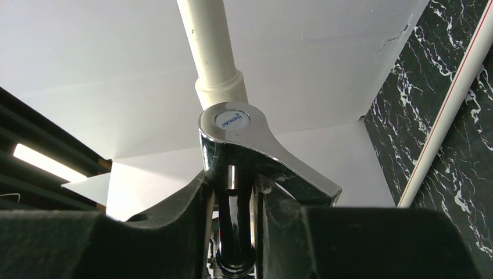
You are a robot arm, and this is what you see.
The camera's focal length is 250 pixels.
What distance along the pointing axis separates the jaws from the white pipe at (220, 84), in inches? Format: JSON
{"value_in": 1.5}
